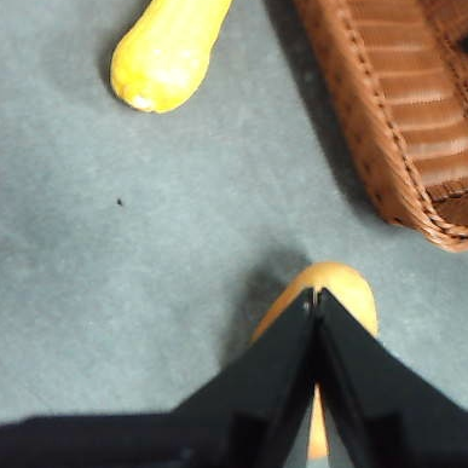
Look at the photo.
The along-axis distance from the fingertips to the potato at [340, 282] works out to 12.8 centimeters.
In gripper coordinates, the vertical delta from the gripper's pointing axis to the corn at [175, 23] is 5.5 centimeters up.
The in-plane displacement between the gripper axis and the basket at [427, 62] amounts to 9.3 centimeters to the right and 1.6 centimeters up.
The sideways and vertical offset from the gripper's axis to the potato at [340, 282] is 1.3 centimeters to the right and 6.6 centimeters down.
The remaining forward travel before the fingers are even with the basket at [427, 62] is 34.9 centimeters.
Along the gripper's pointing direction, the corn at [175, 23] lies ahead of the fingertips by 18.9 centimeters.
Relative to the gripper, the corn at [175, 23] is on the left.
